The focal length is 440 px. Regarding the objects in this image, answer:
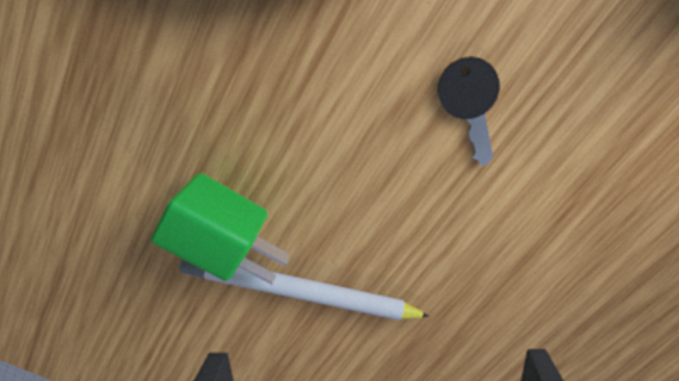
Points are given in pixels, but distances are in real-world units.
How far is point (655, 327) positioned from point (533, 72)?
0.157 metres

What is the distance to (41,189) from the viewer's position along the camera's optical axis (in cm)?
22.5

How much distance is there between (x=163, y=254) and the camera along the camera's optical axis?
23.3 cm

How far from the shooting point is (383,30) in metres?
0.177

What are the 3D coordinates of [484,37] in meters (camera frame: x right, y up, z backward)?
(0.057, 0.060, -0.174)

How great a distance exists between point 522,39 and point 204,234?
149 millimetres

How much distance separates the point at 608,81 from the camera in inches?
6.90

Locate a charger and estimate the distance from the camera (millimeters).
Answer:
(215, 230), 185 millimeters

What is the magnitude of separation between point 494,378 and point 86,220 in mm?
235

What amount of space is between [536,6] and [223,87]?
0.129m

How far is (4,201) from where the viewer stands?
22.9 centimetres

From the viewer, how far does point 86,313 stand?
0.255 metres

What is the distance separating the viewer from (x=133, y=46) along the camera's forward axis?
191 mm

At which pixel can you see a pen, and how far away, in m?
(316, 293), 0.222 m

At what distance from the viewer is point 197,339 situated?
0.840ft

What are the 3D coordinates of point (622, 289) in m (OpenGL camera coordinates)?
(0.145, -0.051, -0.214)

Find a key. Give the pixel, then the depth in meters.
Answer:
(472,100), 0.181 meters
